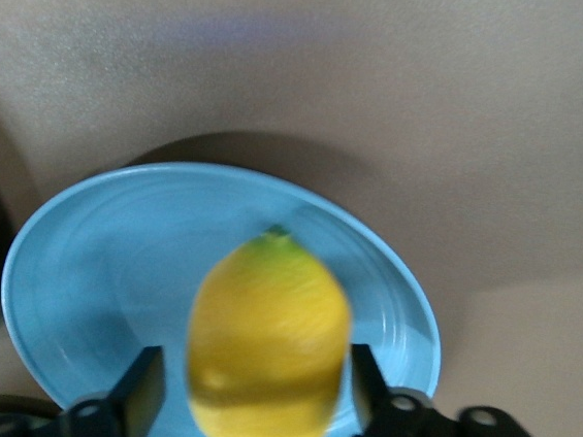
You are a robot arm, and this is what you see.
[request] distance from camera to the lemon at 269,342? Give it in centimetres. Tell me briefly.
[reply] The scene depth at the lemon at 269,342 is 13.7 centimetres.
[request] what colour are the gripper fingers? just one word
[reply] black
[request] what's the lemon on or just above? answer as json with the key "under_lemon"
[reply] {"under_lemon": "plate"}
[request] If I'm looking through this camera, how far away is pixel 114,314? Give it in centimetres. Use a full sentence.
[reply] In this image, the depth of pixel 114,314 is roughly 21.0 centimetres.
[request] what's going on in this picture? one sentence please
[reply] a yellow lemon is between the black fingers of a gripper, with a round blue plate beneath it on a plain greyish-beige surface.
